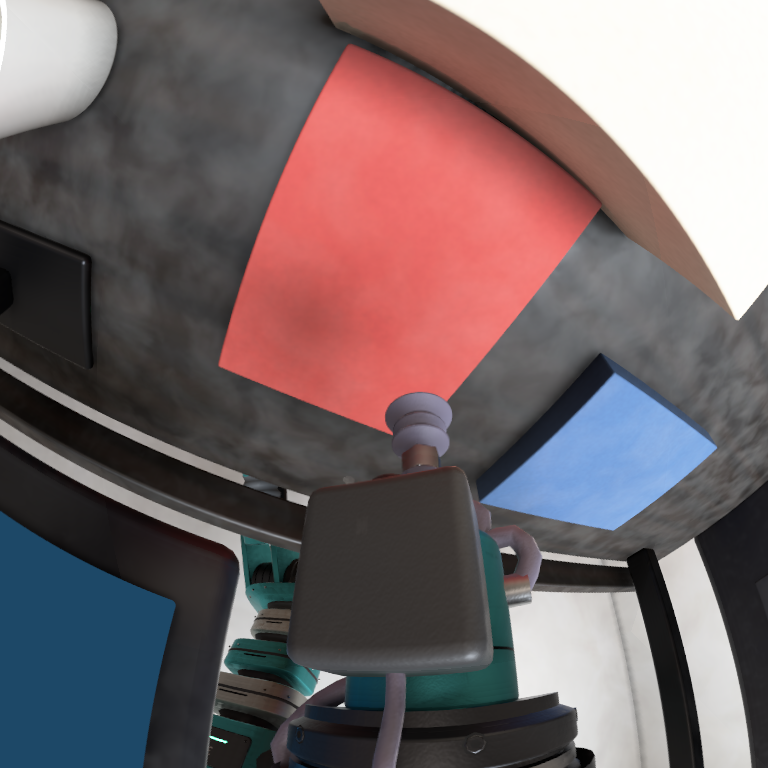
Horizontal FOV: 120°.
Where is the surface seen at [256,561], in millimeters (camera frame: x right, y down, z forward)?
(-291, 404, 732)

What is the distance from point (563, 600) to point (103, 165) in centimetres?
217.5

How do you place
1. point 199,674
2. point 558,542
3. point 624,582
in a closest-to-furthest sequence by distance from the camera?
point 199,674, point 558,542, point 624,582

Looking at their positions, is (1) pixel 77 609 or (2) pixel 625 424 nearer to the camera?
(1) pixel 77 609

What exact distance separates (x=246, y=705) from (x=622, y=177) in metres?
0.66

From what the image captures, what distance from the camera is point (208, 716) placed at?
0.370 ft

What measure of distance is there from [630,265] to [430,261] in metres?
0.15

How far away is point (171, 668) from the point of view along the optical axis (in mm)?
119

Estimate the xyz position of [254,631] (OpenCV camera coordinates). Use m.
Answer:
(-0.237, 0.454, 0.535)

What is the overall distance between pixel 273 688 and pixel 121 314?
1.723 ft

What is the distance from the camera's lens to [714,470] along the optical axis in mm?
371

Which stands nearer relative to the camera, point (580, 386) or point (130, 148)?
point (130, 148)

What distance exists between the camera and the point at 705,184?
0.08m

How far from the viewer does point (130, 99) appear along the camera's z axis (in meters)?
0.14

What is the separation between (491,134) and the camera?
5.78 inches

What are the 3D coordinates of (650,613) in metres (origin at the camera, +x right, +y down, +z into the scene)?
(0.471, 0.406, 0.434)

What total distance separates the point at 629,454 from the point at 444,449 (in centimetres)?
27.7

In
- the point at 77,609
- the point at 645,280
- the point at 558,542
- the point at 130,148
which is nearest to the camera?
the point at 77,609

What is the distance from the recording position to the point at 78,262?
7.68 inches

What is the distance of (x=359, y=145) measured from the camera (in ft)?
0.50

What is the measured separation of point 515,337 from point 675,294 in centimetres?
14.2

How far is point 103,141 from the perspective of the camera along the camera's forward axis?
0.499 ft

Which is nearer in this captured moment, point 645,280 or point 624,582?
point 645,280
